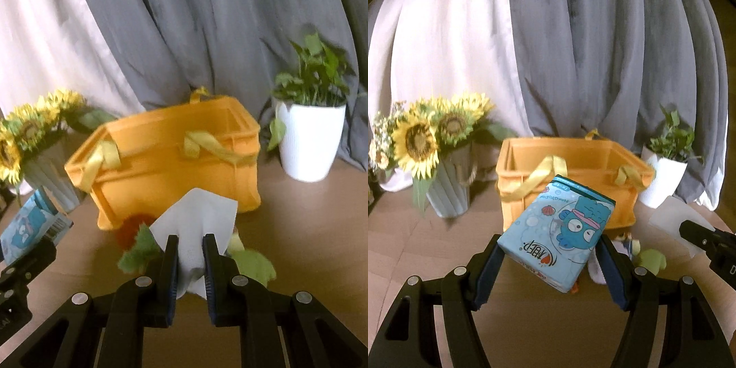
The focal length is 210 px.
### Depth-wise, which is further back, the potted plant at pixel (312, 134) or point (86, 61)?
Point (86, 61).

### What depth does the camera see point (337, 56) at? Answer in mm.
About 271 mm.

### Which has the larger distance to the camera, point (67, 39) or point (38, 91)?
Point (38, 91).

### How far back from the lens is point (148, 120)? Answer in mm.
About 415 mm.

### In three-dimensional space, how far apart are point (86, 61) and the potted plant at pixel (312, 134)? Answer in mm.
About 473 mm.

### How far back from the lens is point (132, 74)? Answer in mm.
About 463 mm.

